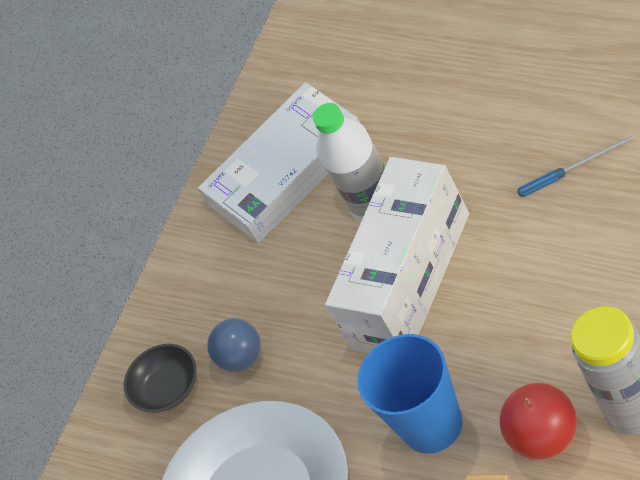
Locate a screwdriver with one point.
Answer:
(559,173)

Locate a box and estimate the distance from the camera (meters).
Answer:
(271, 167), 2.630 meters

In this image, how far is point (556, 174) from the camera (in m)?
2.531

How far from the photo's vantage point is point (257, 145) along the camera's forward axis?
8.707ft

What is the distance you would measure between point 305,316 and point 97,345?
1.185 meters

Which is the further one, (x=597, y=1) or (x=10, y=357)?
(x=10, y=357)

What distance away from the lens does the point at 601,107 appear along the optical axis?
8.441ft

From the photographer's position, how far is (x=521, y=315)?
8.073 ft

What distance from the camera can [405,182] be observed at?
248.5 cm

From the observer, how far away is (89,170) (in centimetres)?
388.9

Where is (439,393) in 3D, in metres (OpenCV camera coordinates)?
(0.115, 0.148, 2.322)

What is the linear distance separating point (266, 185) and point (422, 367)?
0.331 m

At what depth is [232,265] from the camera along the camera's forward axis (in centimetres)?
262.0

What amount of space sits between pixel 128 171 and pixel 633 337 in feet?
5.710

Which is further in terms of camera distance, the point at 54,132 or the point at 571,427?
the point at 54,132

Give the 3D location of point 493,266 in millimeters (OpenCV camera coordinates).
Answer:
(181, 28, 2506)

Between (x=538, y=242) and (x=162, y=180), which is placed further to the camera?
(x=162, y=180)

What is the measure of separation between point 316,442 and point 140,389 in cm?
22.6

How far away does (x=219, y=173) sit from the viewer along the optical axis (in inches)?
104.32
